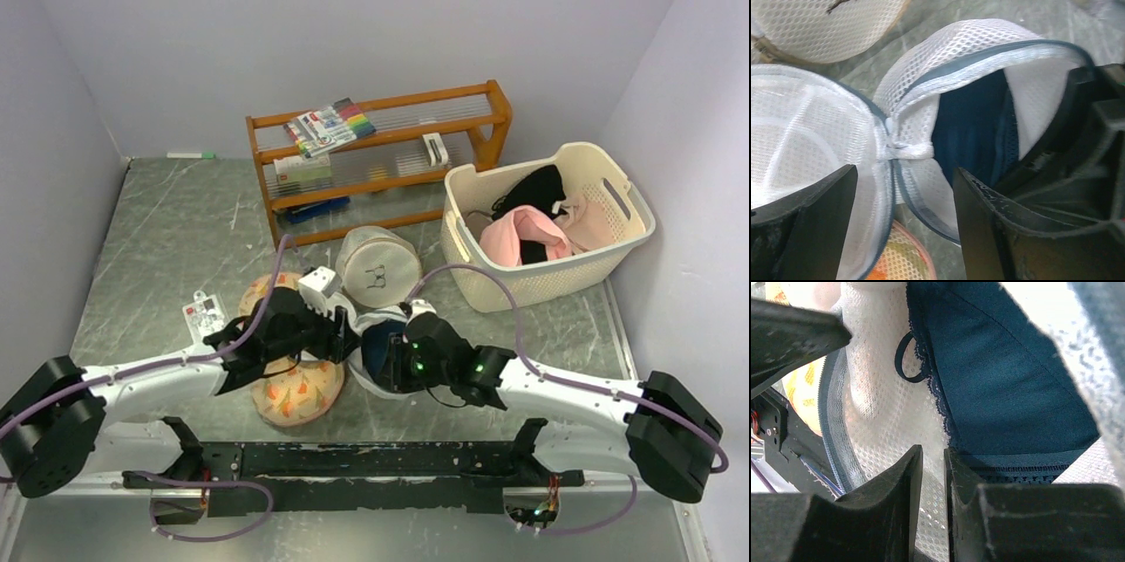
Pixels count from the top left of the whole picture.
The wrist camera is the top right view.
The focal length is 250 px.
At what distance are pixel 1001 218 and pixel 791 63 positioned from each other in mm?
180

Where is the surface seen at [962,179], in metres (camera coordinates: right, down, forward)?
(0.012, 0.019, 0.122)

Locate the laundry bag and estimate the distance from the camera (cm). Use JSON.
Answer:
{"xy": [924, 98], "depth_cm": 14.8}

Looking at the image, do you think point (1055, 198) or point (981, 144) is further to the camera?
point (981, 144)

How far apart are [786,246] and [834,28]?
0.165 metres

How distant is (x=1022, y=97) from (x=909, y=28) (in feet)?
0.467

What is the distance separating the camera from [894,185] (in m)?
0.166

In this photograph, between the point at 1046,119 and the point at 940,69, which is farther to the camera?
the point at 1046,119

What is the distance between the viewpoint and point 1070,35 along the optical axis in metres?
0.396

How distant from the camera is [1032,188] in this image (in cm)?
17.7

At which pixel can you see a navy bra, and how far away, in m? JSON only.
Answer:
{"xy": [974, 125], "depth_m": 0.237}

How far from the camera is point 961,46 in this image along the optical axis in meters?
0.151

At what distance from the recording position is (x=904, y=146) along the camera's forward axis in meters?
0.153

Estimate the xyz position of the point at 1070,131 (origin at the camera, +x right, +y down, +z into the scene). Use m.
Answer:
(0.084, -0.006, 0.168)

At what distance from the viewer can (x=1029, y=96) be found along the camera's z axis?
21.6 centimetres

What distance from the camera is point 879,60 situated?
0.251 metres

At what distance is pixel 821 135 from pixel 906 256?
0.105 meters

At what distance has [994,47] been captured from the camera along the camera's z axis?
14.8 centimetres

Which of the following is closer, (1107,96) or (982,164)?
(1107,96)
